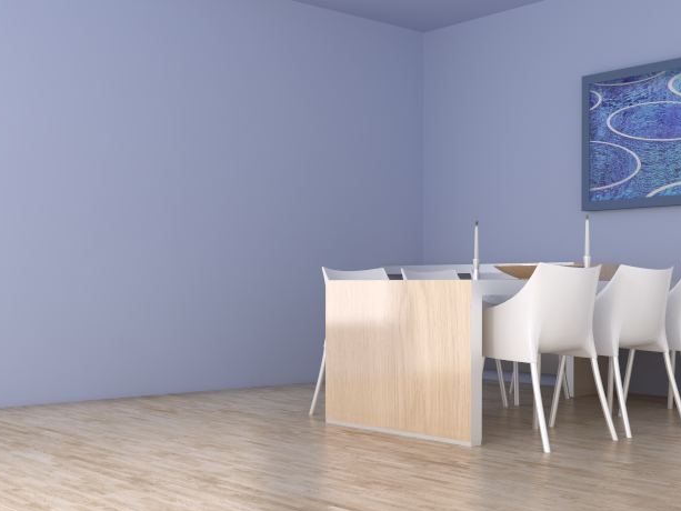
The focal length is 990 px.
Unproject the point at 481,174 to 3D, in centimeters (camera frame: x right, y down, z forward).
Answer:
(105, -60, 732)

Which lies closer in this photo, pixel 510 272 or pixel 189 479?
pixel 189 479

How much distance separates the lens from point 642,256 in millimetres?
6221

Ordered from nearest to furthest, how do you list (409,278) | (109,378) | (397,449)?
1. (397,449)
2. (409,278)
3. (109,378)

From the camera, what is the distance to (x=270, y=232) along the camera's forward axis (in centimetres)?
686

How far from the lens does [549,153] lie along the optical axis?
6830 millimetres

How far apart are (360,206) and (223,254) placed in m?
1.25

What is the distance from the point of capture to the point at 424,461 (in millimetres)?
3837

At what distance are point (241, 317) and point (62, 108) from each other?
1.77m

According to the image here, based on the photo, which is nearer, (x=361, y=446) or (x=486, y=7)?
(x=361, y=446)

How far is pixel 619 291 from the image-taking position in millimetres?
4521

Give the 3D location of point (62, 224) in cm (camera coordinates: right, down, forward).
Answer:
(-163, -18, 592)

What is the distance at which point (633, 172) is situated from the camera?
621 cm

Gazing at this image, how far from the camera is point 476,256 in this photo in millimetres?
5491

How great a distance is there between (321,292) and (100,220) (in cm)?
176

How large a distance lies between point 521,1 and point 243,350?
10.2 feet

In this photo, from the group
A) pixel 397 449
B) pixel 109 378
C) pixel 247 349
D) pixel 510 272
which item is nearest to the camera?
pixel 397 449

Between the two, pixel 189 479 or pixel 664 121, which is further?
pixel 664 121

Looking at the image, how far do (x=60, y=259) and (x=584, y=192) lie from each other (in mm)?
3355

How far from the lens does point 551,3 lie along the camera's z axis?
22.5 feet

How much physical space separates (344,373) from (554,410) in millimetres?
1047

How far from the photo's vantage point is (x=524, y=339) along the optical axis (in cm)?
416

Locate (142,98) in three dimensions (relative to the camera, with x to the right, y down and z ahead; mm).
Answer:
(-1230, -979, 6267)
